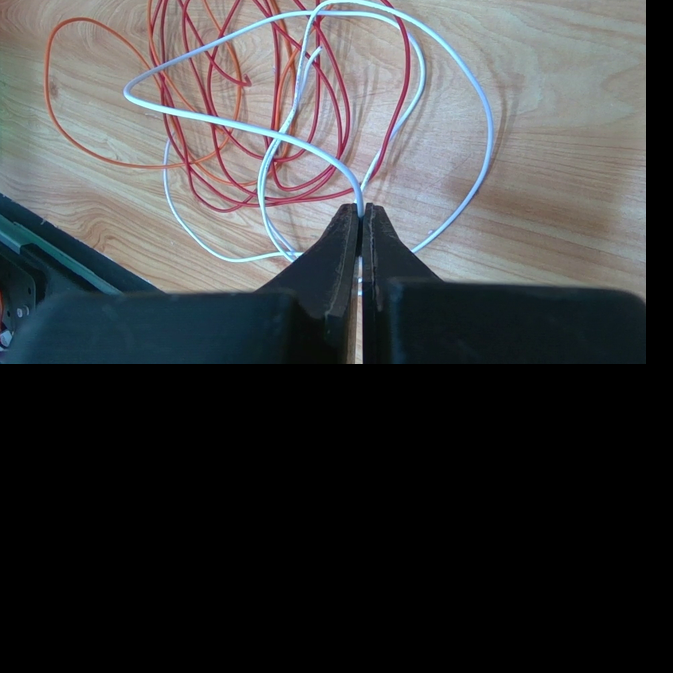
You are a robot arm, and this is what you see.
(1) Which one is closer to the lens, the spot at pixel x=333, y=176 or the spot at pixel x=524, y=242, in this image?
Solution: the spot at pixel x=524, y=242
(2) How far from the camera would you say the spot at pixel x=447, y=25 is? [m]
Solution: 0.171 m
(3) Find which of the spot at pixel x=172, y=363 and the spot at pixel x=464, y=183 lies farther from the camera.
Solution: the spot at pixel x=464, y=183
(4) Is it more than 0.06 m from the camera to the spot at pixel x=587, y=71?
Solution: yes
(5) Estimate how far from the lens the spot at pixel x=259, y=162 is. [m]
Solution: 0.242 m
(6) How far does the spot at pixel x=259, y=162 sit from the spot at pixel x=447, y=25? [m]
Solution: 0.123 m
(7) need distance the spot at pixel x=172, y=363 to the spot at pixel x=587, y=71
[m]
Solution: 0.161 m
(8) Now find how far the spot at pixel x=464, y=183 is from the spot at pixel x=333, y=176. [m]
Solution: 0.066 m
